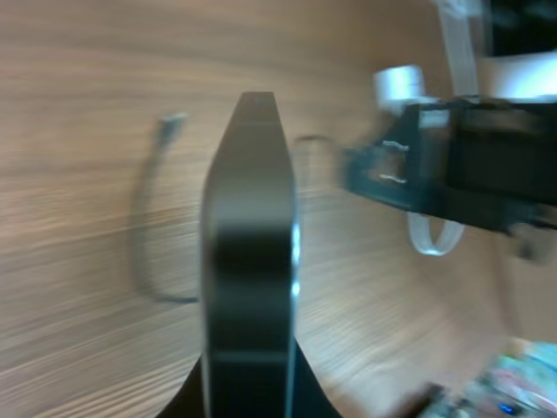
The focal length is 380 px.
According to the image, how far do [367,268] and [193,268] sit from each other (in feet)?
0.88

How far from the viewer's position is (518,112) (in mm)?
195

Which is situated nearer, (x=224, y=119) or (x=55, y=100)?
(x=55, y=100)

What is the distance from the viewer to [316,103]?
1.578 feet

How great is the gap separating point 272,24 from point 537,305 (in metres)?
0.82

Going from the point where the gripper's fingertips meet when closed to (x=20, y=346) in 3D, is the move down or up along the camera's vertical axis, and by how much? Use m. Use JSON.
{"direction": "down", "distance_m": 0.062}

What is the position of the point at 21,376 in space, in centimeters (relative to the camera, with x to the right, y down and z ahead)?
(-18.0, 11.7, 25.0)

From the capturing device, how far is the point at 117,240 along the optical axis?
11.89 inches

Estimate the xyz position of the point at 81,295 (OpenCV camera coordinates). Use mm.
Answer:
(-152, 67, 281)

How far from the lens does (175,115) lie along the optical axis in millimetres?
347

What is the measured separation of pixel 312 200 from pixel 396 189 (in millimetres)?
248

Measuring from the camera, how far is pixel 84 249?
28.5cm

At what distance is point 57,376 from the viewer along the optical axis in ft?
0.87

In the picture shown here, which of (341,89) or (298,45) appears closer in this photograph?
(298,45)

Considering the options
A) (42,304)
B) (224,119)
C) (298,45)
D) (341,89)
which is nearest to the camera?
(42,304)

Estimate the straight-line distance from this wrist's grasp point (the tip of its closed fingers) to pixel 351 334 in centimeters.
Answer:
42.6

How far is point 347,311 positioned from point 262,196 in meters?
0.47

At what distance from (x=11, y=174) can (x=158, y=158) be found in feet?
0.38

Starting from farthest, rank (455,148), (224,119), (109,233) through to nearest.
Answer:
(224,119) → (109,233) → (455,148)

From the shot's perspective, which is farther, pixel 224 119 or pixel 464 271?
pixel 464 271

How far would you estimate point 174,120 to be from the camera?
0.35 m

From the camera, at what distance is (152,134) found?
1.085 feet

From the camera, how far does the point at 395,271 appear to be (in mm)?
567

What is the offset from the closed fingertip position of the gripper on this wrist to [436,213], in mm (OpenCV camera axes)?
(98, -32, 129)

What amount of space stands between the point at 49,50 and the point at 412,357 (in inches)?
23.45

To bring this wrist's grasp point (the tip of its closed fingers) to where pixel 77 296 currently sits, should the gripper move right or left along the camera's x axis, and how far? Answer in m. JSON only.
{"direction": "left", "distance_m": 0.147}

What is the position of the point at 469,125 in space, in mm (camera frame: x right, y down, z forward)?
(104, -46, 212)
